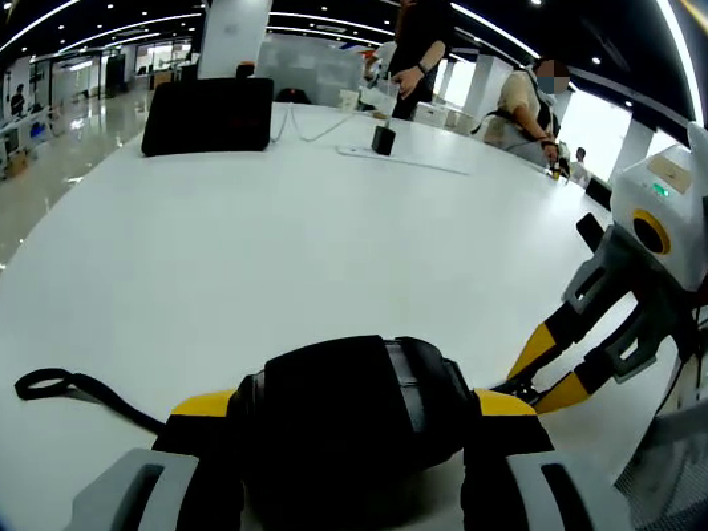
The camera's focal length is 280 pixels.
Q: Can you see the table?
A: Yes
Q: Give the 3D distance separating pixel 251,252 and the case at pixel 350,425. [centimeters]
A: Around 20.2 centimeters, point to point.
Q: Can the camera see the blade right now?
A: No
